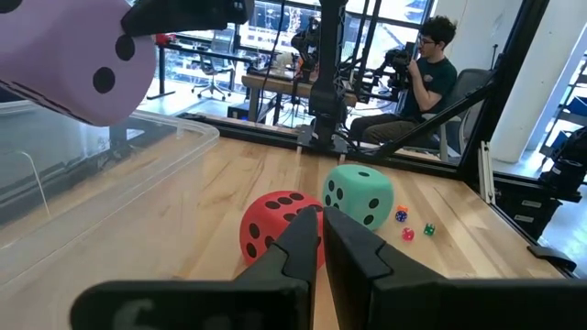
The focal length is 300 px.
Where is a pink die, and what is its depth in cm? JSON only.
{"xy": [408, 234], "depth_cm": 45.0}
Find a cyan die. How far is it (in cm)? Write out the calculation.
Position in the image: (358, 192)
Endpoints: (327, 175), (390, 209)
Span in pixels = sqrt((390 - 327)^2 + (209 - 175)^2) = 72 px
Real span ≈ 10.5 cm
Distance from the camera = focal length * real span / span in pixels = 300 * 10.5 / 72 = 43.8 cm
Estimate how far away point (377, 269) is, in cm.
6.2
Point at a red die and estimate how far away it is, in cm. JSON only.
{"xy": [276, 207], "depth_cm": 31.4}
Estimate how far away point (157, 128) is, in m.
0.323
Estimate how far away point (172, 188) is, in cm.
25.5
